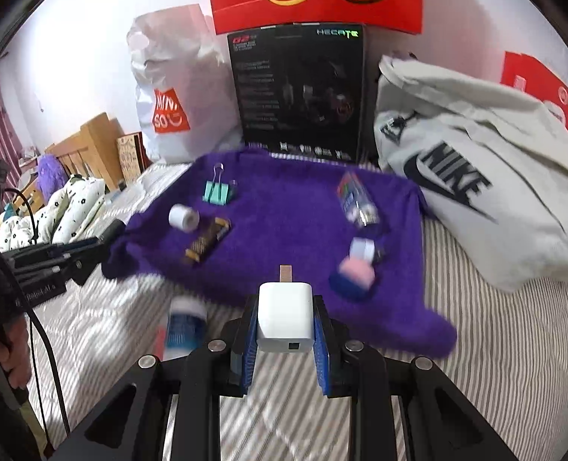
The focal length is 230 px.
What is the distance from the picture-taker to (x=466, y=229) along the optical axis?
200mm

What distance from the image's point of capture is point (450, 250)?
227mm

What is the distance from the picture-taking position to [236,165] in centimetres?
34.0

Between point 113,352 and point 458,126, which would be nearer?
point 113,352

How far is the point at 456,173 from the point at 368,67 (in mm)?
192

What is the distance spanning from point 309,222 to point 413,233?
0.119 m

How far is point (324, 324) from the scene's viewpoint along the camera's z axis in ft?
0.292

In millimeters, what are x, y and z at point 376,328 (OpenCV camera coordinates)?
(66, 69, 145)

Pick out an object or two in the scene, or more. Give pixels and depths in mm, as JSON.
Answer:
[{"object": "white charger plug", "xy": [284, 318], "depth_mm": 97}, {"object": "cloth", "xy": [287, 213], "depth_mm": 284}, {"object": "blue-labelled white bottle", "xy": [184, 321], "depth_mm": 166}]

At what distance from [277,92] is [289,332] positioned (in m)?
0.344

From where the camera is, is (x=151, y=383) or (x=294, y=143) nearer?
(x=151, y=383)

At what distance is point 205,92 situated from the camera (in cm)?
31.4

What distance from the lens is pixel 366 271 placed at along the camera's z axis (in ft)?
0.646

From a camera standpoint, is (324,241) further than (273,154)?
No

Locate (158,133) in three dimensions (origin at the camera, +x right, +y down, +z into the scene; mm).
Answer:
(-231, -182, 355)

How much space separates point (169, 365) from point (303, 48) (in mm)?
363

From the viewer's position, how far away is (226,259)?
0.796 ft

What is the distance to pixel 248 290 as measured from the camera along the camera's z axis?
0.586 ft
